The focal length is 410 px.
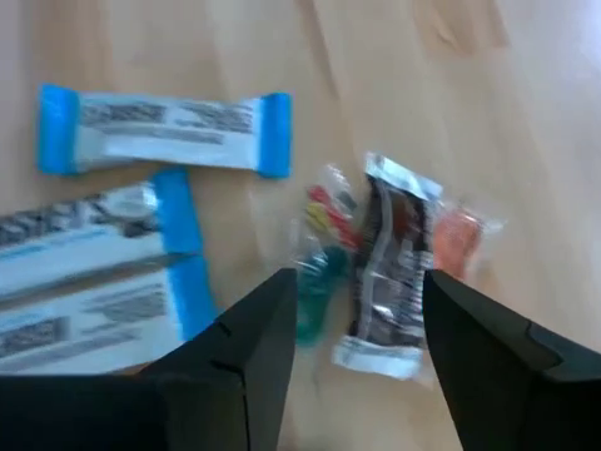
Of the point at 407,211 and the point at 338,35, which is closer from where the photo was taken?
the point at 407,211

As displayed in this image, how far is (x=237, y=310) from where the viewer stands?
0.268 ft

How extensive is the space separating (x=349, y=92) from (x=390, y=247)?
2.94 inches

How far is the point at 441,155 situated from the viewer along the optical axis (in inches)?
6.64

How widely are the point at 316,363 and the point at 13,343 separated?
100mm

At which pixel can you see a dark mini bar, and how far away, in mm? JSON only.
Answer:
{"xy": [390, 268], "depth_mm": 136}

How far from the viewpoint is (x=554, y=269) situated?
15.8 centimetres

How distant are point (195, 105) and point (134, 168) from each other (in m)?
0.034

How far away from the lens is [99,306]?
0.469ft

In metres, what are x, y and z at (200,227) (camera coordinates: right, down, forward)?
(-0.037, 0.001, 0.159)

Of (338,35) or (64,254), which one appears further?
(338,35)

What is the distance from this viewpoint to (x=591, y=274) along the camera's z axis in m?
0.158

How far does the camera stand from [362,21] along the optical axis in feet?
0.599

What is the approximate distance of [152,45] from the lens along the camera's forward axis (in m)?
0.177

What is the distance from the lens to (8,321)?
141 mm

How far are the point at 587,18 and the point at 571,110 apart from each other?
53 millimetres

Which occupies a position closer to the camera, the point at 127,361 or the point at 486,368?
the point at 486,368

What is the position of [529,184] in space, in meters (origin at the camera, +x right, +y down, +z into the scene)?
(0.098, -0.017, 0.166)
